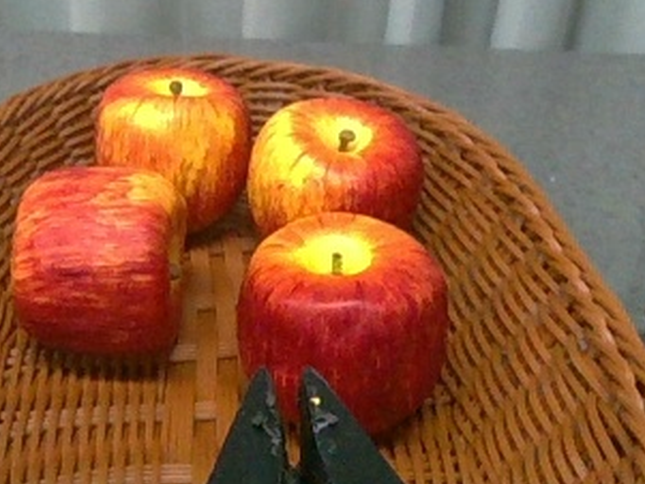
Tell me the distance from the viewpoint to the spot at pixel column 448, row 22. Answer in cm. 68.3 cm
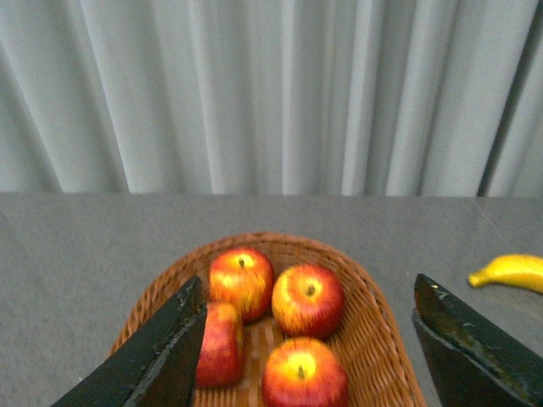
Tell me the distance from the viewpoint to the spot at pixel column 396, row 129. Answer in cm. 57.3 cm
